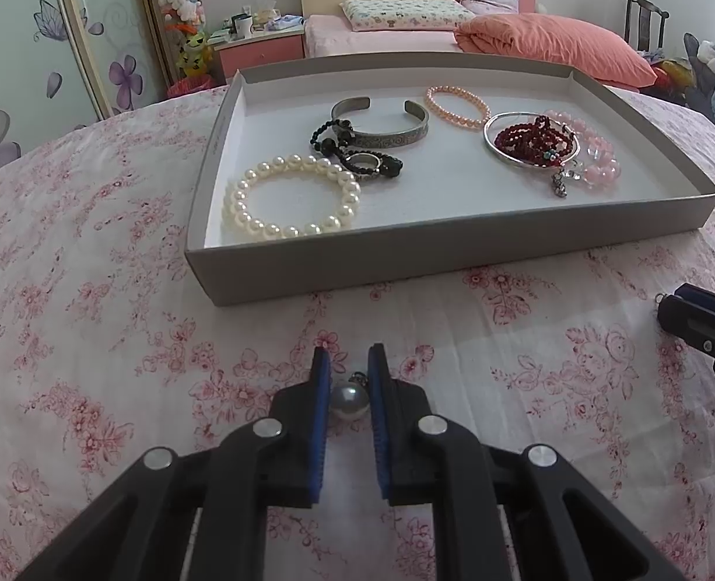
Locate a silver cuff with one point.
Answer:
[381,126]

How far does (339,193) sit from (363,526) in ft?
0.495

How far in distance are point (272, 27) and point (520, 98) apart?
69.25 inches

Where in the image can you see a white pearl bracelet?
(291, 197)

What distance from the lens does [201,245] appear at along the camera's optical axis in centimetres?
12.8

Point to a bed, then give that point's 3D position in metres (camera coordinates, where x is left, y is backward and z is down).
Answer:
[468,27], at (-0.451, -1.091, -1.037)

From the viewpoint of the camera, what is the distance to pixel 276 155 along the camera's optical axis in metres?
0.209

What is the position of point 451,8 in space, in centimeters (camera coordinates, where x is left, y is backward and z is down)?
(-48.9, -135.9, -142.3)

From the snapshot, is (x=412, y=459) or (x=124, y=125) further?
(x=124, y=125)

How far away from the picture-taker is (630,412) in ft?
0.356

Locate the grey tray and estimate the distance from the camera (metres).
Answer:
(445, 248), 0.136 metres

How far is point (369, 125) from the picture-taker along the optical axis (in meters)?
0.227

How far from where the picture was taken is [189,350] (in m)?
0.133

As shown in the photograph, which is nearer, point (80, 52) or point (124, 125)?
point (124, 125)

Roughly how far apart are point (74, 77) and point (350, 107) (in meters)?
1.373

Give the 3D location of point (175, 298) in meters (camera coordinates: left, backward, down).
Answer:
(0.083, -0.149, 0.004)

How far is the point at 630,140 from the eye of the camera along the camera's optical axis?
219 millimetres

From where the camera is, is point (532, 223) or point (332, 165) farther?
point (332, 165)

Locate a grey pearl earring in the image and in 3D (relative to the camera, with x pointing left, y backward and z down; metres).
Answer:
[349, 401], at (0.003, -0.117, 0.037)

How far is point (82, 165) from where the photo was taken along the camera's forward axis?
23.5 cm

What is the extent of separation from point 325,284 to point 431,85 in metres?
0.223

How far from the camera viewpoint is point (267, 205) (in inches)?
7.00

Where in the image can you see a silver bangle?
[532, 143]
